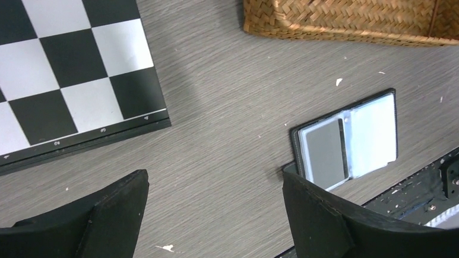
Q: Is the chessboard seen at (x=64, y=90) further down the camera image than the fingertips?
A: No.
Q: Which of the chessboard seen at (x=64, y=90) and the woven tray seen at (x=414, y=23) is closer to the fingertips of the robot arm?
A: Of the chessboard seen at (x=64, y=90) and the woven tray seen at (x=414, y=23), the manipulator's fingertips sit nearer to the chessboard.
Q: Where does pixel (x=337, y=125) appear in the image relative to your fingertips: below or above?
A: In the image, pixel (x=337, y=125) is above the fingertips.
